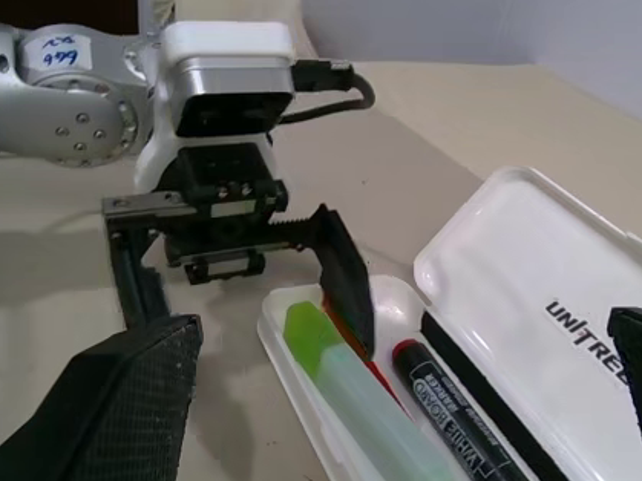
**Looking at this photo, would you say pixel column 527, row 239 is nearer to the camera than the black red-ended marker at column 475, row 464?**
nope

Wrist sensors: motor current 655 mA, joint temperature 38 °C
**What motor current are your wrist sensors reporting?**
The motor current is 655 mA.

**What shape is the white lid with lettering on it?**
It looks like a flat rectangle with rounded corners.

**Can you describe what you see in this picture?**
A silver and white robot arm with a black gripper is reaching into an open white case that holds a black marker with a red end and a pale green item, on a light-coloured surface, with black gripper fingers at the edges of the view.

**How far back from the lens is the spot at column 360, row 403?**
11.0 inches

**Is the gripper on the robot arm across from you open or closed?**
It is open, with its two black fingers spread well apart.

